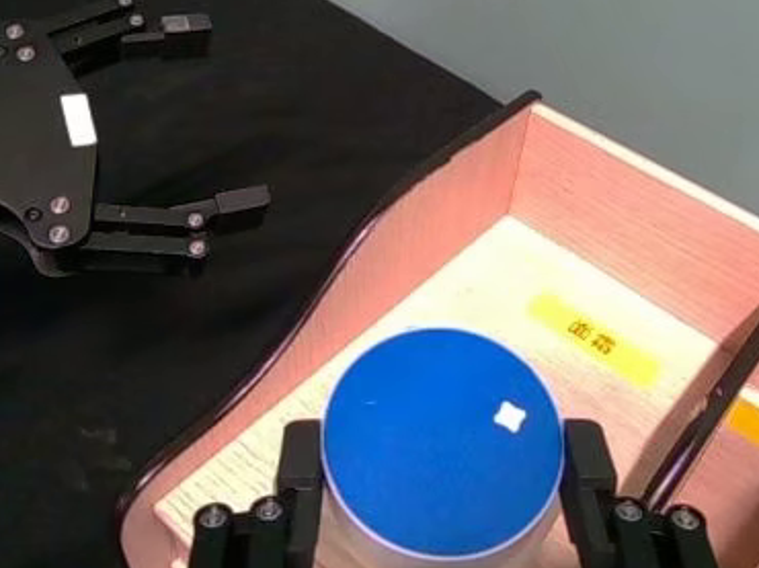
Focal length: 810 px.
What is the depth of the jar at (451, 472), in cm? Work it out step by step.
Real size ≈ 4.6 cm
Opposite edges: (324, 470), (560, 474)
Size in pixels = √((560 - 324)² + (474 - 470)²) = 236 px
Distance from the camera = focal length × real size / size in pixels = 810 × 4.6 / 236 = 15.8 cm
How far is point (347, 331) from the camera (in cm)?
26.8
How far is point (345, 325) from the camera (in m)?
0.264
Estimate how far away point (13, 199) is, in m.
0.250
